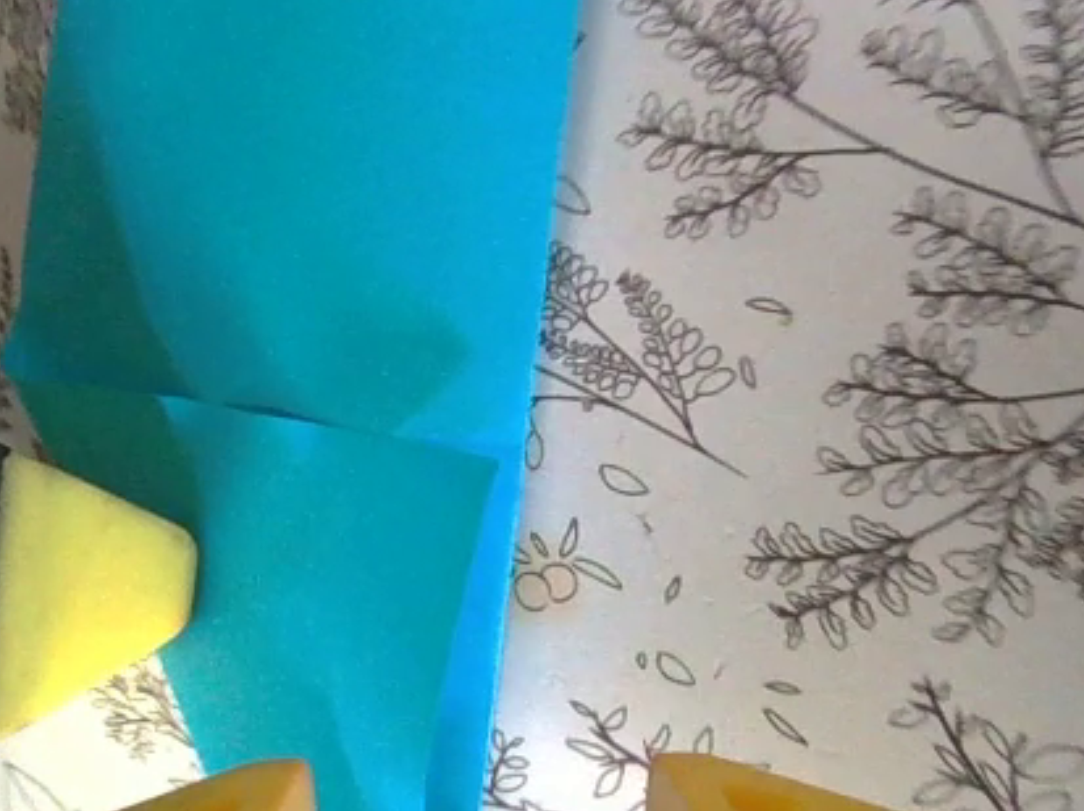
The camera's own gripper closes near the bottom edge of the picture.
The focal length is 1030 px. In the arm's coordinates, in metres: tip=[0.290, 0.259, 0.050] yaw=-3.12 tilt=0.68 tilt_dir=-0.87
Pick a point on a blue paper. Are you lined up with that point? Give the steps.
Blue paper: pixel (318, 3)
Spot straight below the gripper: (619, 719)
Error right in the image ≈ -0.038 m
Error up in the image ≈ 0.098 m
Image right, in the arm's axes = (cos(yaw), sin(yaw)) = (cos(-3.12), sin(-3.12)) = (-1.000, -0.022)
Image up, in the arm's axes = (-sin(yaw), cos(yaw)) = (0.022, -1.000)
Move = error right × image right + error up × image up = -0.038 × (-1.000, -0.022) + 0.098 × (0.022, -1.000) = (0.040, -0.097) m
Target = tip + move = (0.290, 0.259) + (0.040, -0.097) = (0.330, 0.162) m
Length of the move = √(0.040² + (-0.097)²) = 0.105 m
Lined up (within 0.02 m)? 0.105 ≥ 0.02, so no
